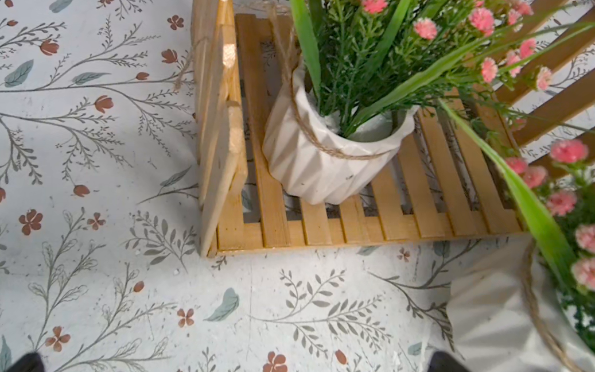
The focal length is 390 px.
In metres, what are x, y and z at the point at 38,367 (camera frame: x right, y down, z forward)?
(-0.061, 0.040, 0.086)

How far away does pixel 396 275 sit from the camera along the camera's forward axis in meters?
0.33

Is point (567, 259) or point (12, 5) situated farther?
point (12, 5)

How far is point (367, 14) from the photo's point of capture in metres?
0.18

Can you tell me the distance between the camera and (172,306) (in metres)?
0.27

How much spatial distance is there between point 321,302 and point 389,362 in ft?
0.20

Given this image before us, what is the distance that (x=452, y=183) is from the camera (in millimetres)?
349

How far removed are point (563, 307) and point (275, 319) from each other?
164 millimetres

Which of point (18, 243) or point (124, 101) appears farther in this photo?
point (124, 101)

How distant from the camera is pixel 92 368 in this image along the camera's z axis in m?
0.24

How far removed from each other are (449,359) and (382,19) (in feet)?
0.47

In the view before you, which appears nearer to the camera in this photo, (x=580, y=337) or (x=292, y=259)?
(x=580, y=337)

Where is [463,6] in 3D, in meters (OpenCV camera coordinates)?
(0.074, -0.077, 0.184)

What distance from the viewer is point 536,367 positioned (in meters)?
0.24

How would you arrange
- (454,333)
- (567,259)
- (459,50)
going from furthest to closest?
1. (454,333)
2. (567,259)
3. (459,50)

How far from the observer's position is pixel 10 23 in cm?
29.9

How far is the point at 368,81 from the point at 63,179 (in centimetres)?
22.8

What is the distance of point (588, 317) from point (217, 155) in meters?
0.19

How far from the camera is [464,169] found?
371 mm

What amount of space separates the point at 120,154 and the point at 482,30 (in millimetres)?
252

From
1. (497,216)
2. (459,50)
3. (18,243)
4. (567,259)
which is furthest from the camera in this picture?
(497,216)

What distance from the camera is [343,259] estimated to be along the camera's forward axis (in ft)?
1.04

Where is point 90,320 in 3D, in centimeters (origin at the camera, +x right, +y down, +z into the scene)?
(-14.0, 8.4, 24.7)
